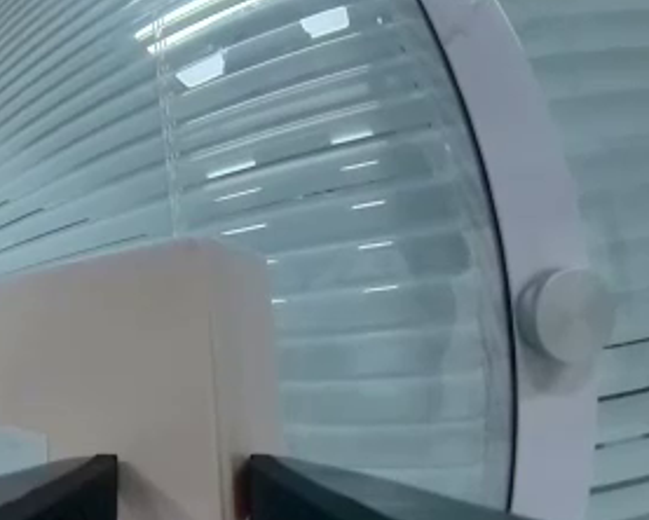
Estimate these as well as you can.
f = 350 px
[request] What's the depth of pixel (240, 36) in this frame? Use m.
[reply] 0.194
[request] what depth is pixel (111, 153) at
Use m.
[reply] 0.204
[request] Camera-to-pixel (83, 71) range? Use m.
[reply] 0.218
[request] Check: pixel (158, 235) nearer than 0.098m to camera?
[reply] No
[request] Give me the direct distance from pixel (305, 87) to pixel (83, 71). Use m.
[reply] 0.188
